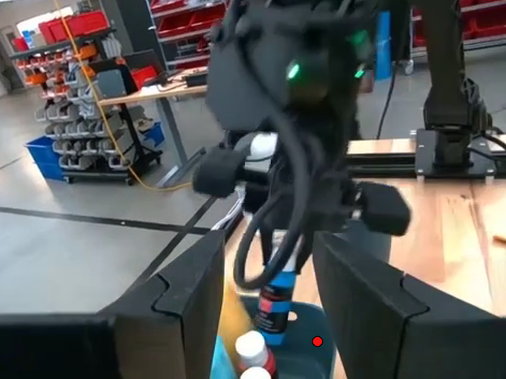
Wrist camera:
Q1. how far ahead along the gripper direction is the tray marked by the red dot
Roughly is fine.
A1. Something like 20 cm.

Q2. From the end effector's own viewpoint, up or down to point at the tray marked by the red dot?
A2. Shift down, then it points at the tray marked by the red dot.

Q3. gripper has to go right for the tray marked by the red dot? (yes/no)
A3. Yes

